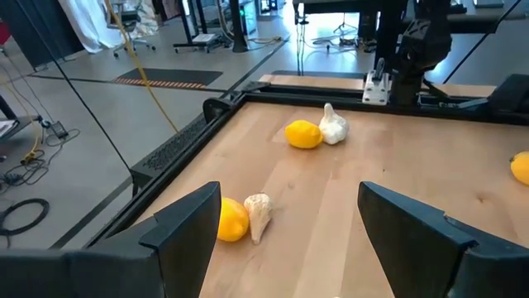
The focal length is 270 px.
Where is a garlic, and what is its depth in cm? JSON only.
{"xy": [333, 123], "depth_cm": 48.8}
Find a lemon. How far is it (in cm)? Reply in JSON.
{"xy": [303, 135], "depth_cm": 48.0}
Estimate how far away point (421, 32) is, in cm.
46.1
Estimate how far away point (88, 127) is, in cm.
249.2
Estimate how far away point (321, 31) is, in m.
4.500
